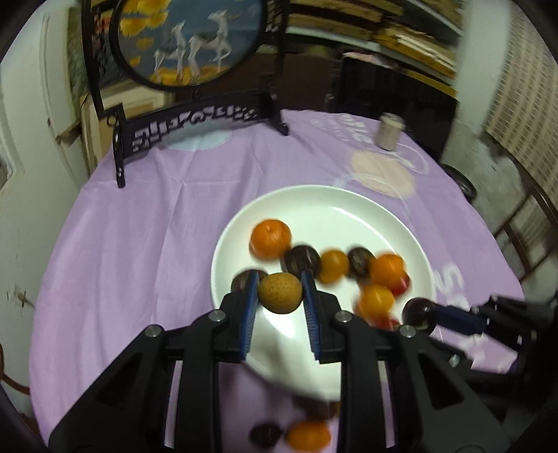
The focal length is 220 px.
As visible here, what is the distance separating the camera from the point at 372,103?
1018 mm

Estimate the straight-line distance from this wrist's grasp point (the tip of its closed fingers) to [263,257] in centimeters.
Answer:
10.2

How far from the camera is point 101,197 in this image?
11.40 inches

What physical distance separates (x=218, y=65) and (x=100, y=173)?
333 millimetres

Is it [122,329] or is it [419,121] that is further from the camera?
[419,121]

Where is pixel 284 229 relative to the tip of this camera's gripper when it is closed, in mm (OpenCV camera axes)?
(6, -26, 99)

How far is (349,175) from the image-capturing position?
1.260 feet

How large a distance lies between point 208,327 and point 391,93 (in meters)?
1.38

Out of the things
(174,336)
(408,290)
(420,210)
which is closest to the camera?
(174,336)

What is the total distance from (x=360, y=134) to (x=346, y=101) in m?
0.66

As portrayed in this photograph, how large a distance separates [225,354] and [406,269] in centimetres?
25.4

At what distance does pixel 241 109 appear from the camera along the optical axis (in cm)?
44.8

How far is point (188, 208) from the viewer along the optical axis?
289 millimetres

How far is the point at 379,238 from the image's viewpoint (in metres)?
0.27

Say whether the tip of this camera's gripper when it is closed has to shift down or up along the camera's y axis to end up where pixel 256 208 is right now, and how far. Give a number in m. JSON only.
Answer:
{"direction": "up", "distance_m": 0.050}

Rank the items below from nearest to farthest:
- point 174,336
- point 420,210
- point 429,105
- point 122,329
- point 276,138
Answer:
point 174,336 < point 122,329 < point 420,210 < point 276,138 < point 429,105

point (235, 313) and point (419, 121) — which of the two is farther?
point (419, 121)

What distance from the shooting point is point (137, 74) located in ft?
0.81

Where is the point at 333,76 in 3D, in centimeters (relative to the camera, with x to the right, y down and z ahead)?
(29.9, -79.1, 95.2)

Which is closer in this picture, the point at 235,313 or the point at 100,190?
the point at 235,313

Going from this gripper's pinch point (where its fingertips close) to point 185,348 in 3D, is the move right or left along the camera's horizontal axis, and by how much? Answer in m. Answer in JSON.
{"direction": "left", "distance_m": 0.032}

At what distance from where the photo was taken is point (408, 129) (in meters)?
1.14

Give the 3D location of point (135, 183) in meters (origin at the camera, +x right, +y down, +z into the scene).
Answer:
(-0.262, -0.069, 0.323)

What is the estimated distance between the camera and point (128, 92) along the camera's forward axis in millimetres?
771

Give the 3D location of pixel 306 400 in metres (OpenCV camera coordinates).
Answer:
(0.025, 0.167, 0.146)

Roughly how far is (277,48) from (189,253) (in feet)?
1.47

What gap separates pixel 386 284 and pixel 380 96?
1.21 meters
